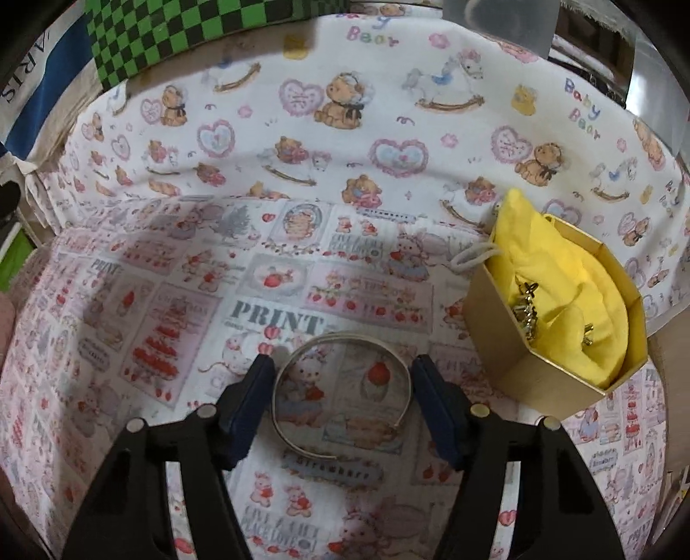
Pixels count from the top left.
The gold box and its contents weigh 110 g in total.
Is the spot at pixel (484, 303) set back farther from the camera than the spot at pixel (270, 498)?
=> Yep.
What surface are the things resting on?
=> A surface covered with printed cloth
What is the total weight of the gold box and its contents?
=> 110 g
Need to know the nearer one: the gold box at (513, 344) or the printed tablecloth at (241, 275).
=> gold box
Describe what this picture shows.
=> Two black gripper fingers are on either side of a thin metal ring on a printed cloth, with a gold box holding yellow fabric to the right.
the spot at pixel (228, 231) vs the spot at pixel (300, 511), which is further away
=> spot at pixel (228, 231)
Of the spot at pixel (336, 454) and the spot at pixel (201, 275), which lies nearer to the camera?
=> spot at pixel (336, 454)
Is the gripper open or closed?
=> The gripper is open, with its two fingers apart.
